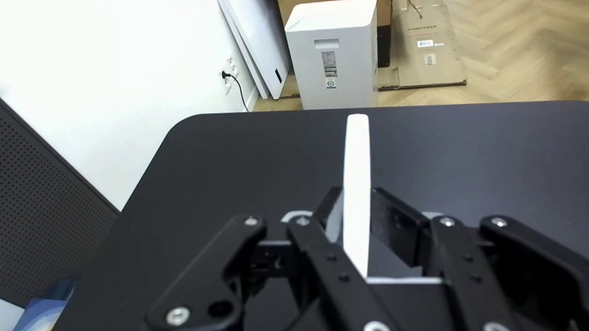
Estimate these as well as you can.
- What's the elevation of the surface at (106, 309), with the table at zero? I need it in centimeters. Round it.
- 0 centimeters
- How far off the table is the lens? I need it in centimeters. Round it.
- 38 centimeters
